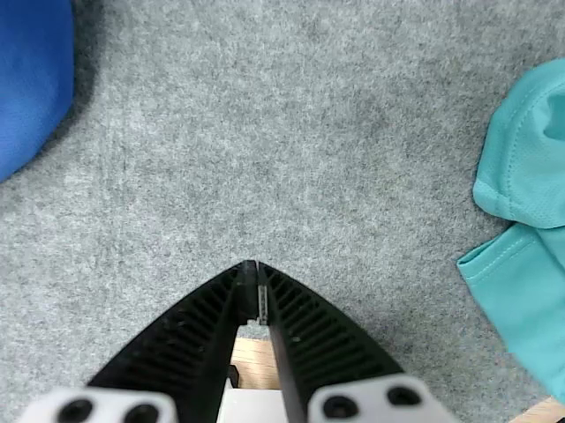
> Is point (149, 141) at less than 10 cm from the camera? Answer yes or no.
No
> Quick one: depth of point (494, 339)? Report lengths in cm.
23.4 cm
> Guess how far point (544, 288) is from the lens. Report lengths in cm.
20.9 cm
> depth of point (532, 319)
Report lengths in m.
0.216 m
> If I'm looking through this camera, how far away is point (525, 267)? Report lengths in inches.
8.3 in
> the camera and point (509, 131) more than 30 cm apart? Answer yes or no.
No
